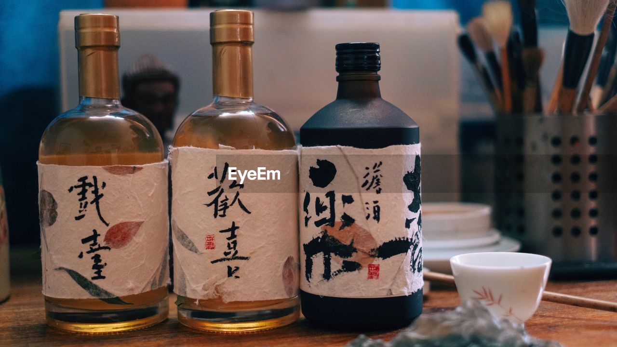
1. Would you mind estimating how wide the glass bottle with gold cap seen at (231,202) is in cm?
about 8.6 cm
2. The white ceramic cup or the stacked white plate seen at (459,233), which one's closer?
the white ceramic cup
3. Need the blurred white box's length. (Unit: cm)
about 38.3 cm
